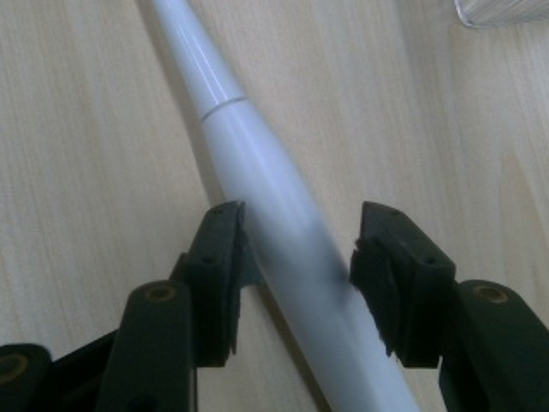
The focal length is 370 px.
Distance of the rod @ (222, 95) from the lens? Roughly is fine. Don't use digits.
nine centimetres
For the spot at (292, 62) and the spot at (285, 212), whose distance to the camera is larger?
the spot at (292, 62)
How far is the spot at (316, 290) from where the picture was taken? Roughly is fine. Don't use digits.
nine centimetres
